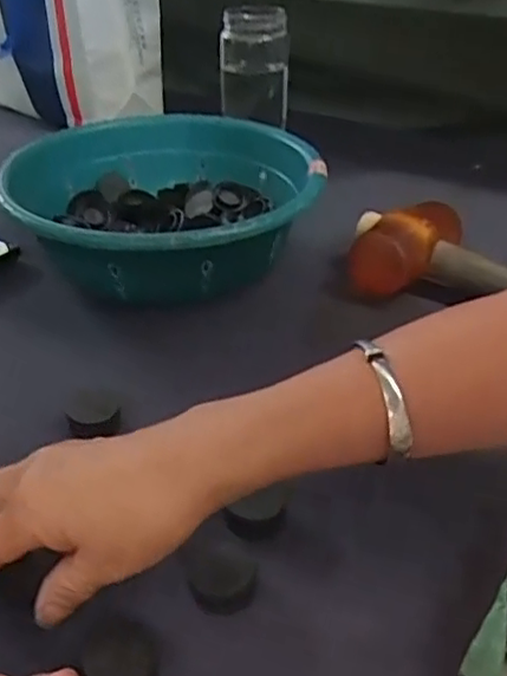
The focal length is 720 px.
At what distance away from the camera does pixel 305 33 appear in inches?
37.61

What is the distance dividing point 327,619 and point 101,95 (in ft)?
2.491

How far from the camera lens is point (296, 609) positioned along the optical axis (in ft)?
1.160

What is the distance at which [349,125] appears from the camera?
105.5 centimetres

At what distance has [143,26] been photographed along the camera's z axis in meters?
0.936

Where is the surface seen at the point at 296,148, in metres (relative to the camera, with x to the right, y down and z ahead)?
(0.037, -0.167, 0.662)

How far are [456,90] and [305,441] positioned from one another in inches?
31.36

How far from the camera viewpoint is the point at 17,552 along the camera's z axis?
31.3cm

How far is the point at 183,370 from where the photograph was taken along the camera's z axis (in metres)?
0.602

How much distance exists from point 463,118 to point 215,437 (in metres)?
0.858

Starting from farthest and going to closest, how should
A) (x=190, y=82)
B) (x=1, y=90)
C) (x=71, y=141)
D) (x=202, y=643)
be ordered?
1. (x=190, y=82)
2. (x=1, y=90)
3. (x=71, y=141)
4. (x=202, y=643)

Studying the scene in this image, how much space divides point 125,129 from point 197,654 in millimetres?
550

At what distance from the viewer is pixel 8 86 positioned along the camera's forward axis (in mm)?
997

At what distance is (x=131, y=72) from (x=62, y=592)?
0.781 meters

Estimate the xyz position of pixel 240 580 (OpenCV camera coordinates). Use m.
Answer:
(-0.006, 0.118, 0.341)

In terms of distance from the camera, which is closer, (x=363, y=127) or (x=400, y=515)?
(x=400, y=515)

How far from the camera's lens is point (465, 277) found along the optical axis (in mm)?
597

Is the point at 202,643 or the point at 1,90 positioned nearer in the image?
the point at 202,643

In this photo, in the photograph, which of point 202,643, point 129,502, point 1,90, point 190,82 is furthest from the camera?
point 190,82

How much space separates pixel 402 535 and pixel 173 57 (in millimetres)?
929

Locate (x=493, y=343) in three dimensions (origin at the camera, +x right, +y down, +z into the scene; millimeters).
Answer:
(107, 3, 331)

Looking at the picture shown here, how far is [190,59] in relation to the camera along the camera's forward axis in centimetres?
112.2
